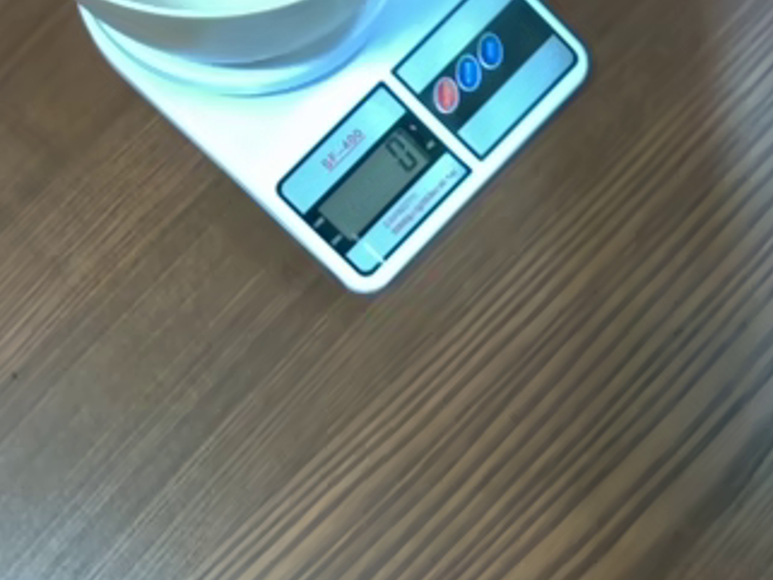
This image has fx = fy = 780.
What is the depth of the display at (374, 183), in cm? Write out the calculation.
True size ~ 5.0 cm
Edge pixels: (333, 225), (415, 143)
Size in pixels = sqrt((415 - 333)**2 + (225 - 143)**2) = 116 px
Distance from the camera = focal length * true size / size in pixels = 780 * 5.0 / 116 = 33.6 cm
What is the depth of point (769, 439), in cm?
34.7
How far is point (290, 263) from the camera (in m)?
0.35
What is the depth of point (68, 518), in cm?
33.2
